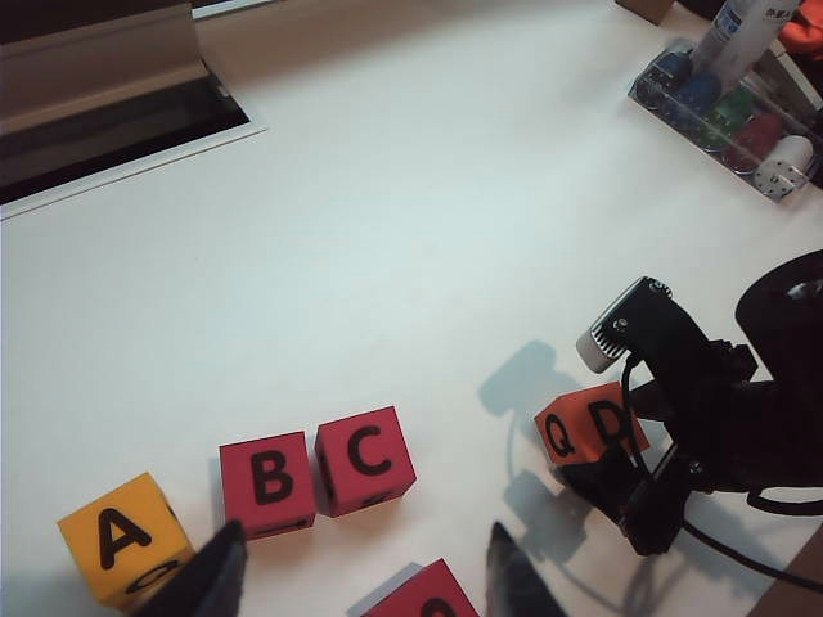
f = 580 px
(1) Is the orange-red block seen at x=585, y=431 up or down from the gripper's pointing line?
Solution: down
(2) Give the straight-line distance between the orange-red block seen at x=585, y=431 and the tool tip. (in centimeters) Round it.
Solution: 34 cm
